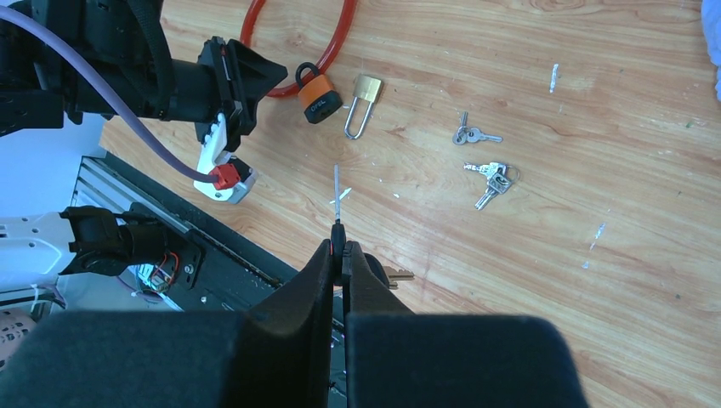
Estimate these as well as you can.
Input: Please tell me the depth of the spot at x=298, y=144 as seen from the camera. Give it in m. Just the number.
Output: 0.471
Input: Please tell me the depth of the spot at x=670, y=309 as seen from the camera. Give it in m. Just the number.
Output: 0.288
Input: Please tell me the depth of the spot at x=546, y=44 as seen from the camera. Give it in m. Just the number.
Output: 0.337
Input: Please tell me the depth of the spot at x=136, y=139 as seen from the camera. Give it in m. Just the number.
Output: 0.645
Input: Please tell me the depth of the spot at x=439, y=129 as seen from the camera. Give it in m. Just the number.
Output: 0.383
